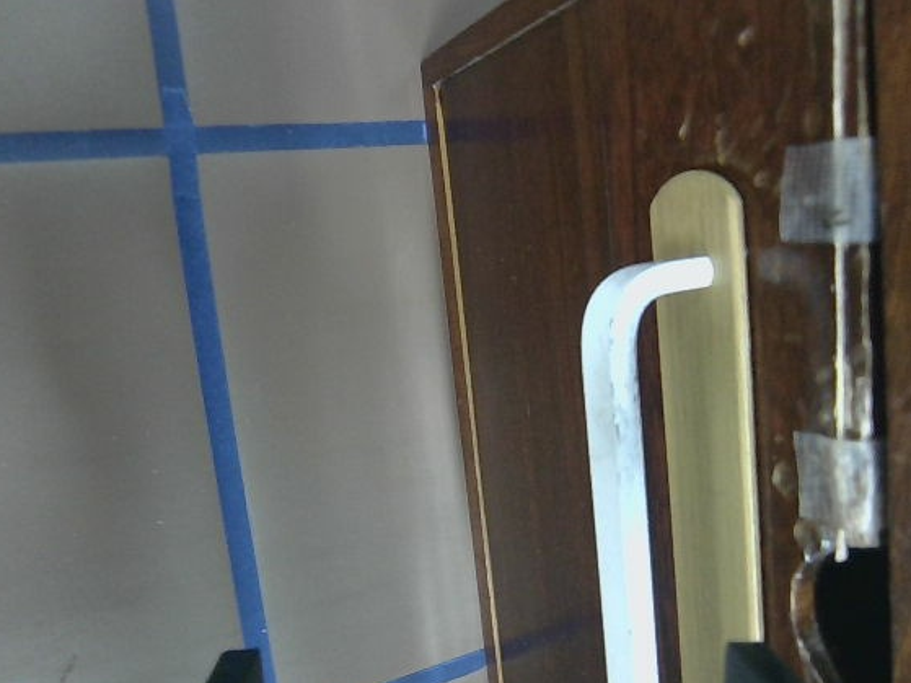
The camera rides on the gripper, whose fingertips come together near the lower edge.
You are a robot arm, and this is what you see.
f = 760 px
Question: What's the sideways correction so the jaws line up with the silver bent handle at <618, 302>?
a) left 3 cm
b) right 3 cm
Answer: b)

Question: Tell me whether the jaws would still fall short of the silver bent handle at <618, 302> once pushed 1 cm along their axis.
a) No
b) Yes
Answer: b)

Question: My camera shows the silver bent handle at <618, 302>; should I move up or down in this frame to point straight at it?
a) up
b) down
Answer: a)

